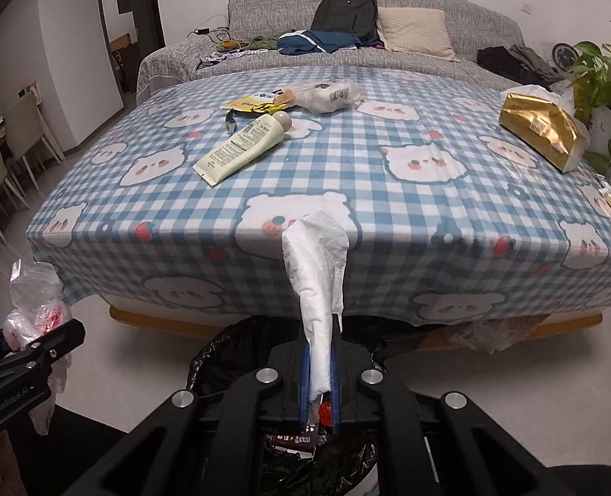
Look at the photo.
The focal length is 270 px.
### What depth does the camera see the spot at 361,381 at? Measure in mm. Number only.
70

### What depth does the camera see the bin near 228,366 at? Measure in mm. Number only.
389

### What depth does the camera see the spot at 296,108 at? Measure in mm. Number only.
381

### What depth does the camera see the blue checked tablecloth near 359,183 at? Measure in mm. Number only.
247

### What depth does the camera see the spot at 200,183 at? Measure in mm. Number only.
268

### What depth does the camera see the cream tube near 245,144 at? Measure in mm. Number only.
283

